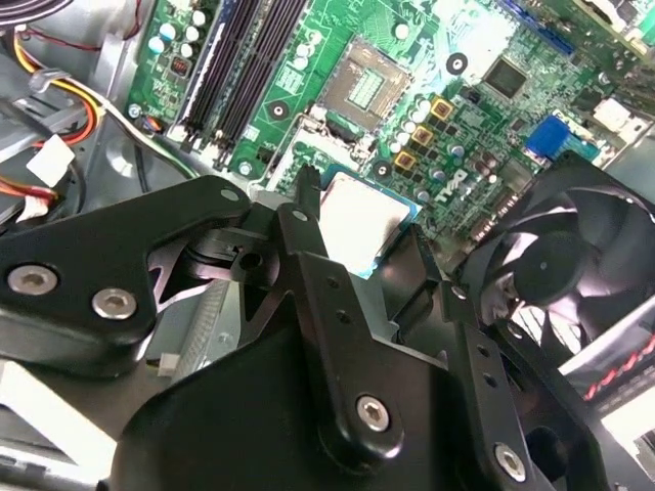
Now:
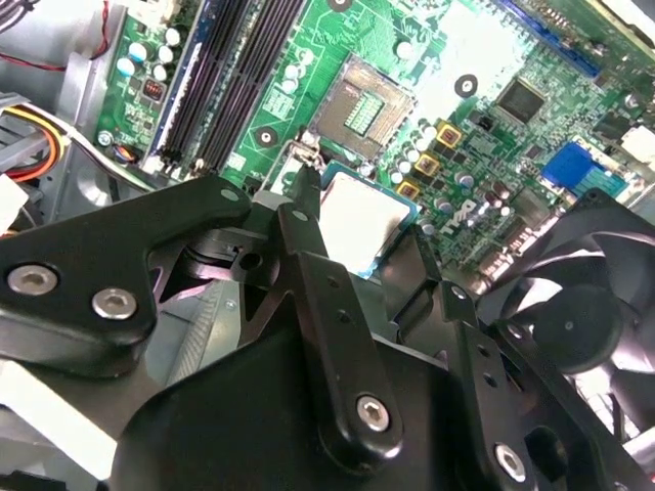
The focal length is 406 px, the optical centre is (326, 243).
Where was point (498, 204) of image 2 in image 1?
[487, 172]
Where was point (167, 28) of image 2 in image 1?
[193, 10]
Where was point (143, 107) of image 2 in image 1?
[169, 83]
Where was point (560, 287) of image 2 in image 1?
[537, 237]
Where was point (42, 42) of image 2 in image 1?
[80, 24]
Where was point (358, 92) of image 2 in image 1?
[361, 69]
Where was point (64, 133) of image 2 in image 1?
[100, 105]
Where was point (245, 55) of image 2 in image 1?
[261, 36]
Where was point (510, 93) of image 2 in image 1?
[495, 71]
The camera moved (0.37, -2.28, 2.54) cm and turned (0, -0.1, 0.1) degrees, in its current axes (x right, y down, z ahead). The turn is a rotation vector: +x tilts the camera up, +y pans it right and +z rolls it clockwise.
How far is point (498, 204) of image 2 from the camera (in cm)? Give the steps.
Match in image 1: (487, 172)
Lens distortion: small
Corrected for the turn = (487, 172) rotated by (0, 0.1, -0.1) degrees = (488, 172)
Parallax in y = 172 - 204 = -32 px
Pixels from centre = 172 - 243 = -71 px
Depth = (focal length * move down - pixels from centre * move ahead) / parallax = (406 * (-2.28) - (-71) * 2.54) / (-32) = (-925.68 - (-180.34)) / (-32) = -745.34 / (-32) = 23.3 cm
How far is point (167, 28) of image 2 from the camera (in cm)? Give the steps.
Match in image 1: (193, 10)
Lens distortion: small
Corrected for the turn = (193, 10) rotated by (0, 0.1, -0.1) degrees = (193, 10)
Parallax in x = 193 - 167 = 26 px
Pixels from centre = 193 - 326 = -133 px
Depth = (focal length * move right - pixels from centre * move ahead) / parallax = (406 * 0.37 - (-133) * 2.54) / 26 = (150.22 - (-337.82)) / 26 = 488.04 / 26 = 18.8 cm
